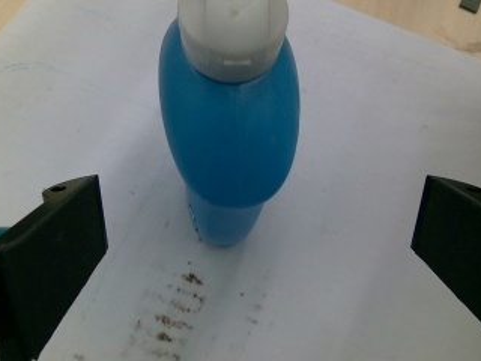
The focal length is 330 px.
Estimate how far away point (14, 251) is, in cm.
6.0
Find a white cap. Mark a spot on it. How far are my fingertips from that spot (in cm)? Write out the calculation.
Where the fingertips would meet: at (259, 199), depth ~ 11.2 cm
White cap: at (233, 35), depth ~ 9.1 cm
Ahead = object depth - fingertip depth = 9.1 - 11.2 = -2.1 cm
Right of the fingertips ~ -0.9 cm
Down from the fingertips ~ -4.7 cm
Total distance = sqrt(ahead**2 + right**2 + down**2) = sqrt((-2.1)**2 + (-0.9)**2 + (-4.7)**2) = 5.2 cm
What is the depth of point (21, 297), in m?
0.062
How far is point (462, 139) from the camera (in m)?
0.302
